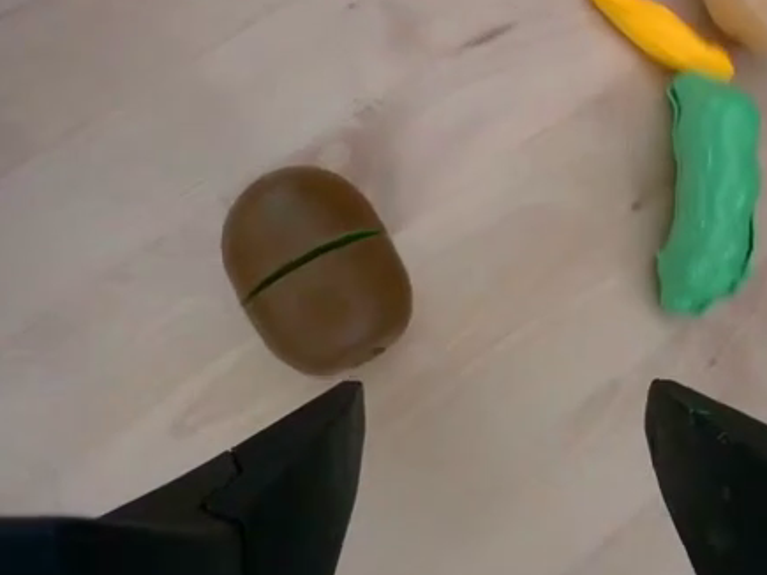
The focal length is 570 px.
If horizontal pixel positions are counted from the image's left edge, is the brown toy kiwi's value smaller or larger than the gripper's?
Answer:
smaller
Which side of the brown toy kiwi do I put my fingers on to slide it closer to the gripper, right or left, in the camera view?
Answer:
left
